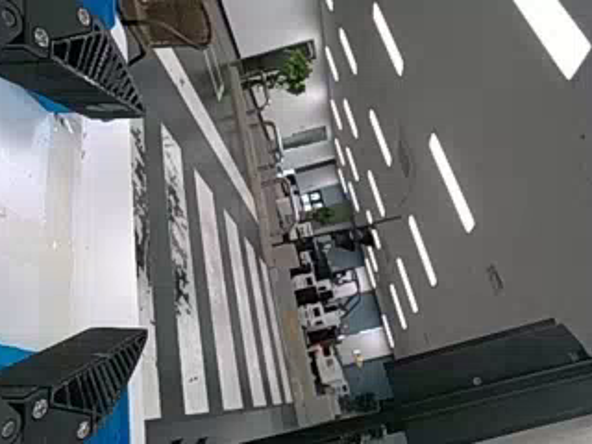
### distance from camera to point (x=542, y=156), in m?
2.927 meters

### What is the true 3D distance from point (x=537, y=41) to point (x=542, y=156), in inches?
31.1 inches

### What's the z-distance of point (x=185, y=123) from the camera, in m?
4.197 meters

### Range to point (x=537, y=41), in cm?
267.8 centimeters

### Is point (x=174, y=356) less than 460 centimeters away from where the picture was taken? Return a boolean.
true

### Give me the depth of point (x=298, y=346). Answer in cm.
736.3 centimeters

